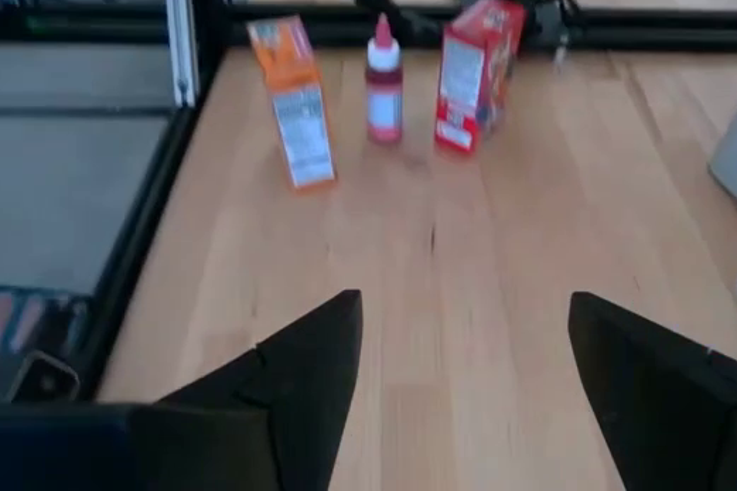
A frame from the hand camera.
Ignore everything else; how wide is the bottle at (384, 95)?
Looks like 3.3 centimetres.

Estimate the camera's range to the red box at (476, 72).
37.7 centimetres, roughly.

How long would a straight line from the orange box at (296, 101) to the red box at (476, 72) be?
Estimated: 14.6 centimetres.

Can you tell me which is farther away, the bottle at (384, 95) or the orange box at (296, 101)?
Farther: the bottle

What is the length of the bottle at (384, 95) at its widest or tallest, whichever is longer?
Around 11.9 centimetres, longest side.

